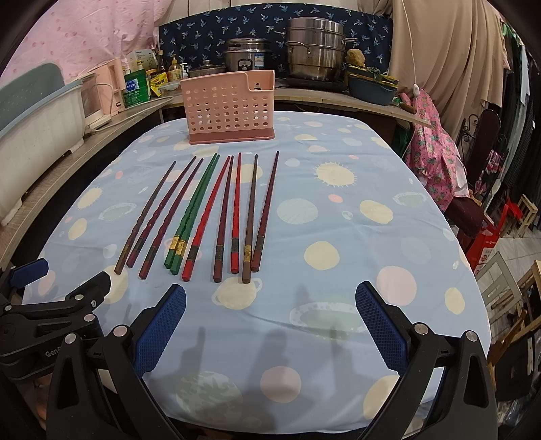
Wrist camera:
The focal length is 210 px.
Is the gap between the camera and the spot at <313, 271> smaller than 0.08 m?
no
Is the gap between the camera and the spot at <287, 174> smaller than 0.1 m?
no
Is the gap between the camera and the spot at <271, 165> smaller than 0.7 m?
yes
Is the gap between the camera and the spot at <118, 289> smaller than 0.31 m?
yes
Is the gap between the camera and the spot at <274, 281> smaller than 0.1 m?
no
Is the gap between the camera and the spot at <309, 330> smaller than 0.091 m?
no
